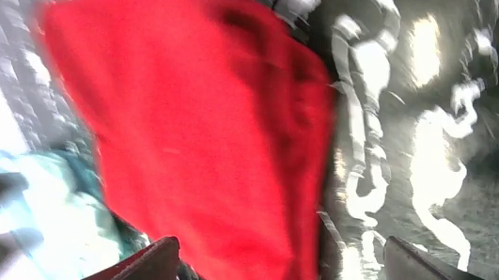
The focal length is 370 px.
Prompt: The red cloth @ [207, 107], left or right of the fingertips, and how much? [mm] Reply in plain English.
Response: 40 mm left to line up with the red cloth.

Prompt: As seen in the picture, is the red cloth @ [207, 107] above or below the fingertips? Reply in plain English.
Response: The red cloth @ [207, 107] appears above the fingertips in the picture.

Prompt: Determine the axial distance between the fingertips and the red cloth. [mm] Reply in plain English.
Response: About 82 mm, forward only.

